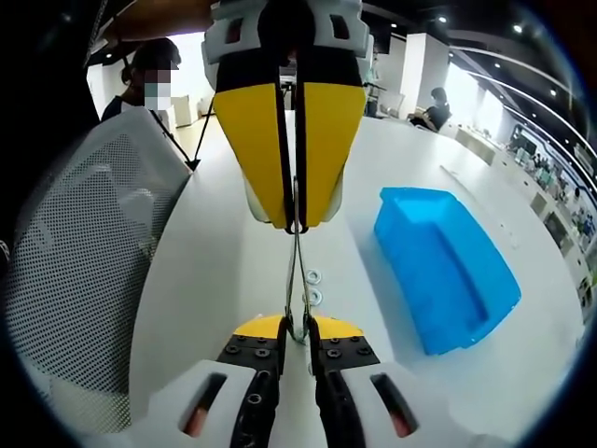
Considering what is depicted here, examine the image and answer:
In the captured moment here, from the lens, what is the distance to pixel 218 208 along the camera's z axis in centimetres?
23.0

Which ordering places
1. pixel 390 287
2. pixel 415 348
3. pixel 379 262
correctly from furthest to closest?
pixel 379 262 > pixel 390 287 > pixel 415 348

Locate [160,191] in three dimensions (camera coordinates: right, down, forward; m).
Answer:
(-0.199, -0.052, 0.228)

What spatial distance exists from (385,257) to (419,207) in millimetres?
78

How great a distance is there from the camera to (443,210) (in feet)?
0.689

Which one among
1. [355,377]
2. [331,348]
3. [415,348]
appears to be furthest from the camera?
[415,348]

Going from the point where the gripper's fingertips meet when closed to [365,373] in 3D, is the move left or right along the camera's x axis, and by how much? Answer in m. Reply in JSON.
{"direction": "right", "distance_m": 0.019}

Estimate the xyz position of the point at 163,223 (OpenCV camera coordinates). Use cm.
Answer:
(-18.8, -0.7, 22.6)

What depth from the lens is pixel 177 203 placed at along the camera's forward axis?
0.233 metres

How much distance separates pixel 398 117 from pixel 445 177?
11.141ft

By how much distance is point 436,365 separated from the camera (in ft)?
0.344

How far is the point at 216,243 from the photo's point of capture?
0.191 m

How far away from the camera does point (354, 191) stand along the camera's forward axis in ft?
0.899

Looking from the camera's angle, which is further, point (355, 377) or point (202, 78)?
point (202, 78)

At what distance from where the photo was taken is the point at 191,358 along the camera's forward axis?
107 millimetres

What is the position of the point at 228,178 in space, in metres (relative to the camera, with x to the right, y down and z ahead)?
(-0.111, -0.076, 0.283)

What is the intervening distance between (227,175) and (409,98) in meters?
4.250

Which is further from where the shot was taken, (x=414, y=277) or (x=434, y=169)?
(x=434, y=169)

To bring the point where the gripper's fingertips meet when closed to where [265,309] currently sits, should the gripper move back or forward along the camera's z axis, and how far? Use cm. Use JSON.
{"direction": "forward", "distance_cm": 2.0}

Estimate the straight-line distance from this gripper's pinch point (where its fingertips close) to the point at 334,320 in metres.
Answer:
0.032

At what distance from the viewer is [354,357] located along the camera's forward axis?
64mm

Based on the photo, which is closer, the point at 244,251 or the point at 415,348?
the point at 415,348

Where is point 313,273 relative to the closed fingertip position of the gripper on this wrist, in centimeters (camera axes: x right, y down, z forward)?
(0.8, -2.1, 4.7)

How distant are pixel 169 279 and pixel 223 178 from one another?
18.0 cm

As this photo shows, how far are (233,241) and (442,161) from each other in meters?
0.590

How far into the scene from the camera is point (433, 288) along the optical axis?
0.119 m

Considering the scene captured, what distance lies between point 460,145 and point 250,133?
3.978ft
